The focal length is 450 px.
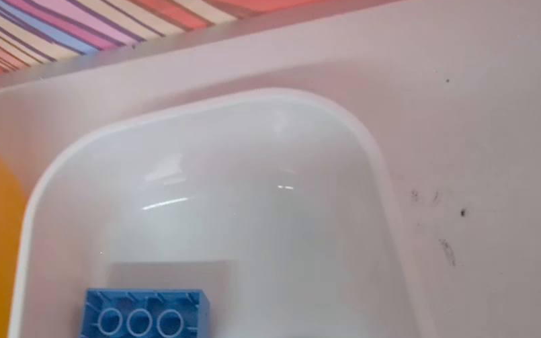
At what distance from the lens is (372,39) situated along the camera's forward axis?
1.062ft

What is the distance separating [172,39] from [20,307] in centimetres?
25.1

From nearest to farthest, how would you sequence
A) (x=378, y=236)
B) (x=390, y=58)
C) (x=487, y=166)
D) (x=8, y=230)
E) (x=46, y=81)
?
(x=378, y=236) → (x=8, y=230) → (x=487, y=166) → (x=390, y=58) → (x=46, y=81)

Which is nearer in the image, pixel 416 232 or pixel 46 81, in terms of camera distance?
pixel 416 232

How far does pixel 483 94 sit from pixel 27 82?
0.313 meters

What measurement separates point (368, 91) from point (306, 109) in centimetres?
9.3

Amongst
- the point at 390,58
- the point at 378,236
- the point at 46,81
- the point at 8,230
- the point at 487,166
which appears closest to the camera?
the point at 378,236

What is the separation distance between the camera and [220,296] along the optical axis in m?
0.240

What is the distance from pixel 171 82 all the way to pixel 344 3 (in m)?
0.136

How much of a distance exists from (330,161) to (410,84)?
96mm

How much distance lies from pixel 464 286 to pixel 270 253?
0.289 ft

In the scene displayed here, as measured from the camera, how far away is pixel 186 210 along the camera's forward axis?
0.862 feet

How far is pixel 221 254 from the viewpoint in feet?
0.823

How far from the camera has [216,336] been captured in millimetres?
230

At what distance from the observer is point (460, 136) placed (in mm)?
283

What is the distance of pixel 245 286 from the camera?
0.243 meters

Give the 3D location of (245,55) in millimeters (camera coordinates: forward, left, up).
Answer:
(330, 21, 73)

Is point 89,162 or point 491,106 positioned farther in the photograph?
point 491,106

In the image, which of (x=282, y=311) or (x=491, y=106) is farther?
(x=491, y=106)

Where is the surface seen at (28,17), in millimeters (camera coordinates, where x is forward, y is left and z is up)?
(342, 196, 118)

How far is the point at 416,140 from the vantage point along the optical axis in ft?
0.930

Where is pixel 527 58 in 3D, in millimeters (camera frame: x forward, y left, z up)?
(305, -132, 54)

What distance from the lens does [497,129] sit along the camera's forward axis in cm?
28.3
